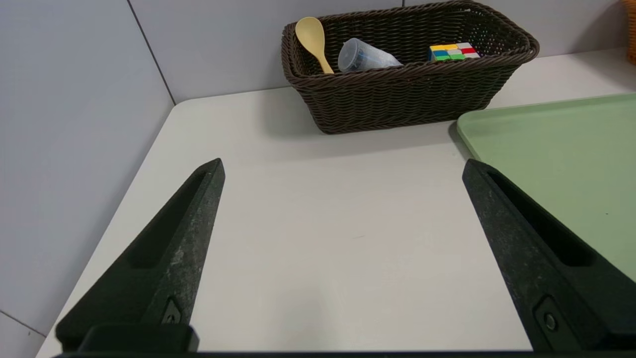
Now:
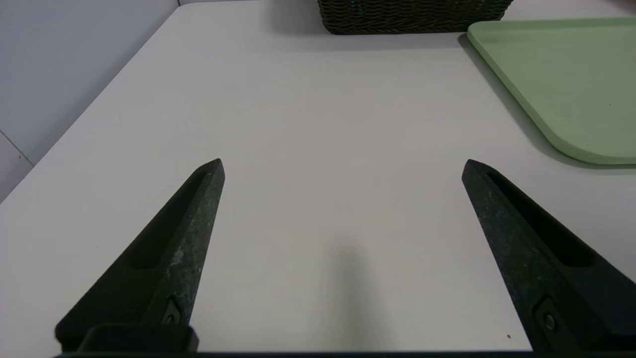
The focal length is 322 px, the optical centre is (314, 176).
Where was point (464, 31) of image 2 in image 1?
[454, 119]
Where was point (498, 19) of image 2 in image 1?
[484, 108]
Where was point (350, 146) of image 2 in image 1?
[353, 288]
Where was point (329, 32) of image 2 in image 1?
[321, 132]
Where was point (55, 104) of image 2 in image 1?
[62, 258]
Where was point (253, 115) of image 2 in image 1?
[255, 250]
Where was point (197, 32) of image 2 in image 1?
[194, 139]
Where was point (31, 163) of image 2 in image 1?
[41, 329]
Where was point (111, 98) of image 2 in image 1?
[115, 236]
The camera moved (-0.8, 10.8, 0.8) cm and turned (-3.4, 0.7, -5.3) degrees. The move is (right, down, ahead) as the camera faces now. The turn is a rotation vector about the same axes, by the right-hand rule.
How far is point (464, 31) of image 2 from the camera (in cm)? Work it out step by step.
Same point in image 1: (454, 119)
Lens distortion: small
Without the rotation = (454, 119) rotated by (3.4, -0.7, 5.3) degrees = (456, 113)
Disparity in y = 113 - 31 = 82 px
Pixels from centre = 113 - 176 = -63 px
Depth = (focal length × move down - pixels from centre × move ahead) / disparity = (322 × 10.8 - (-63) × 0.8) / 82 = (3477.6 - (-50.4)) / 82 = 3528 / 82 = 43.0 cm
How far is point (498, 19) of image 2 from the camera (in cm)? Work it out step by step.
Same point in image 1: (484, 108)
Lens distortion: small
Without the rotation = (484, 108) rotated by (3.4, -0.7, 5.3) degrees = (488, 104)
Disparity in y = 104 - 19 = 85 px
Pixels from centre = 104 - 176 = -72 px
Depth = (focal length × move down - pixels from centre × move ahead) / disparity = (322 × 10.8 - (-72) × 0.8) / 85 = (3477.6 - (-57.6)) / 85 = 3535.2 / 85 = 41.6 cm
